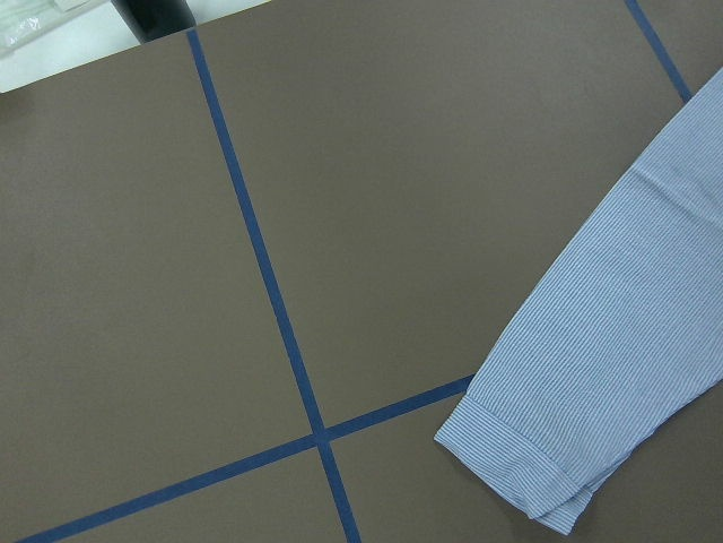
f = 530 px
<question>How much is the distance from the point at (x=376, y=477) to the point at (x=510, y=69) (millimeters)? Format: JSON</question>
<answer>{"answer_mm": 373}</answer>
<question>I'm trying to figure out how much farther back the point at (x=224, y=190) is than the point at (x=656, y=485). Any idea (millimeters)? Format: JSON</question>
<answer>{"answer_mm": 72}</answer>
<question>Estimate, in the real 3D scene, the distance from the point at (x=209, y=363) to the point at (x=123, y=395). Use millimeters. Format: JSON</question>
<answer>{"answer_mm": 74}</answer>
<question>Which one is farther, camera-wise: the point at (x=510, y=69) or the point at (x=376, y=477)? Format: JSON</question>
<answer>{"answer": "point at (x=510, y=69)"}</answer>
